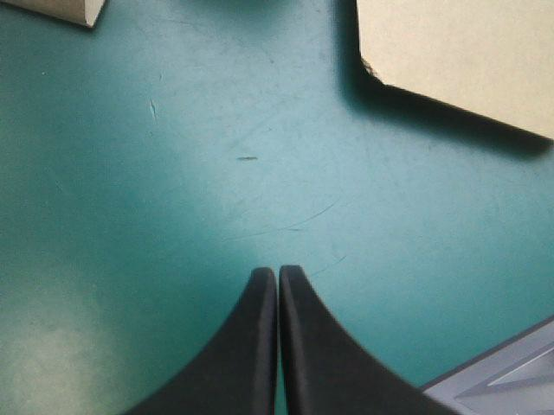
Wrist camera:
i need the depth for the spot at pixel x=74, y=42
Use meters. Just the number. 0.208
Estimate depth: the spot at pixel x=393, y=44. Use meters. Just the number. 0.218
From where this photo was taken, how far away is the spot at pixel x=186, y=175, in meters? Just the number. 0.202
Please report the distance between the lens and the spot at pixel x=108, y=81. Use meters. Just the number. 0.206
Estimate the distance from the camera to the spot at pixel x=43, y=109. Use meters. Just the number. 0.201
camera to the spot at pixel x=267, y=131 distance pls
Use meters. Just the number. 0.209
